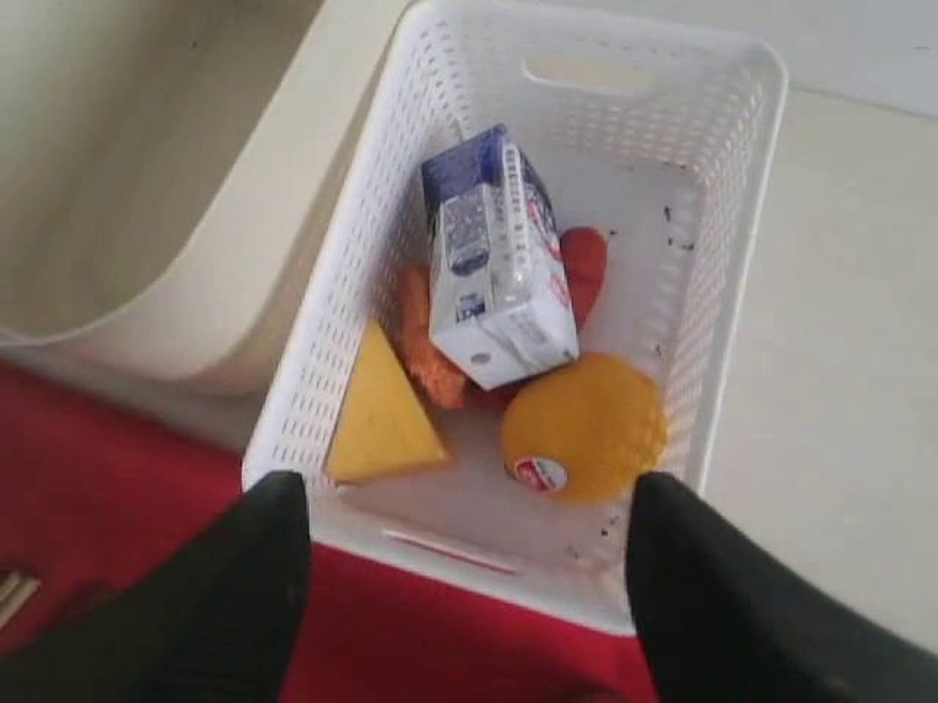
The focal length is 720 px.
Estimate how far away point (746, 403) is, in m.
0.32
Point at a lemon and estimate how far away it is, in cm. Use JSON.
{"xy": [584, 431], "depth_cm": 26.6}
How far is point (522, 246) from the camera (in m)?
0.27
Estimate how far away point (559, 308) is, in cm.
27.6
